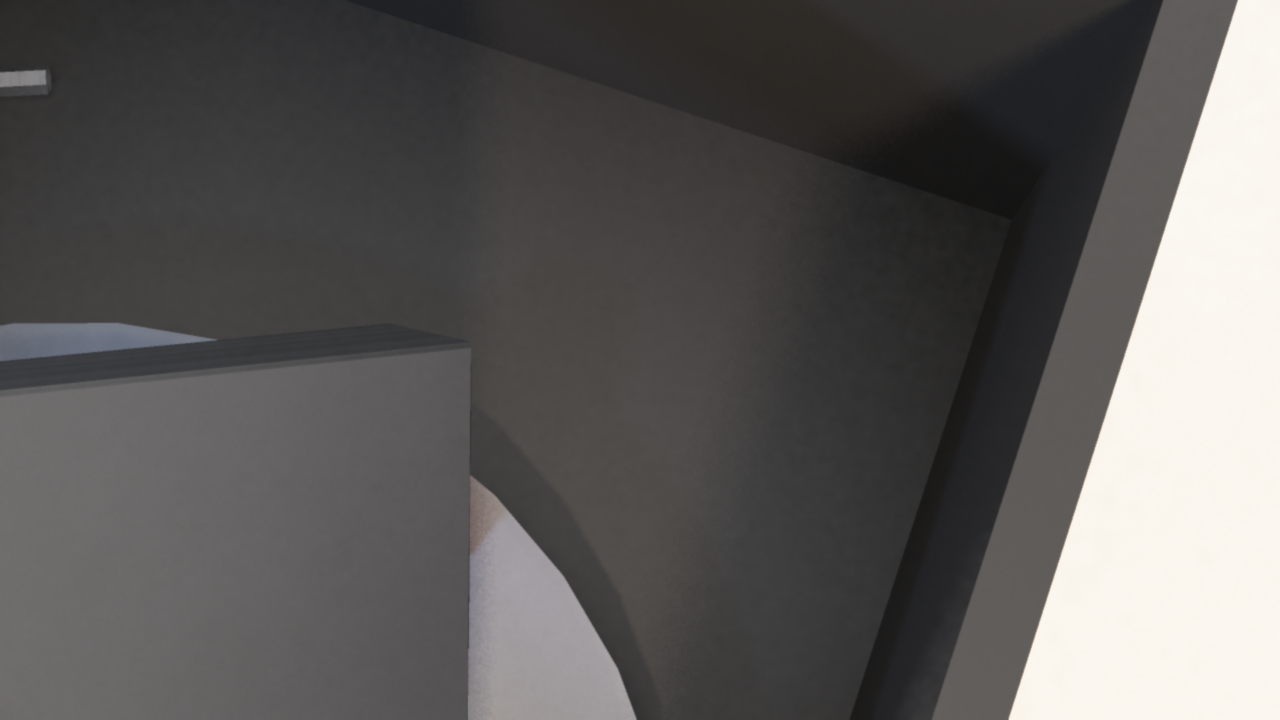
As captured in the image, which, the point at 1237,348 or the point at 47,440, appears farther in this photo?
the point at 1237,348

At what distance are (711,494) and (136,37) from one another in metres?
0.156

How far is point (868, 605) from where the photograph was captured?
73.8cm

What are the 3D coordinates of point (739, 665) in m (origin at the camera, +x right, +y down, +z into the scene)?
(0.021, 0.063, 0.737)

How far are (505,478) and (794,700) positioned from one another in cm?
7.6

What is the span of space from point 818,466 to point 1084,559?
59 mm

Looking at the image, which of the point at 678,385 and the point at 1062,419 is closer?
the point at 1062,419

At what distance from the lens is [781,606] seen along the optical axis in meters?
0.738

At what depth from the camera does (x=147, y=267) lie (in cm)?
74.7

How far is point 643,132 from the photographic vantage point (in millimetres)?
751

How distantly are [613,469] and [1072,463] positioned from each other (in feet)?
0.749

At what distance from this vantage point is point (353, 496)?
55.0 cm

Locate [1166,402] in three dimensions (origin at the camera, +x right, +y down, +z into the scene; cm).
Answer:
(11.1, 0.9, 74.7)

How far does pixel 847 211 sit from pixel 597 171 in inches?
2.11

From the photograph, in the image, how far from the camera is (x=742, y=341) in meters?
0.745

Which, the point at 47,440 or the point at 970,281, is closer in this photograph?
the point at 47,440

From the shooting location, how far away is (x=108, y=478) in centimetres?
52.2

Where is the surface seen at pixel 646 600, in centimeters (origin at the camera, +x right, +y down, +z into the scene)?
(0.1, 5.0, 73.8)

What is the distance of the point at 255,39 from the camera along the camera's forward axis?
753mm

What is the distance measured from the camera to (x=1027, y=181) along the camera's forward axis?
70.7 centimetres

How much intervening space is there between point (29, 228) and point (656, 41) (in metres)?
0.147
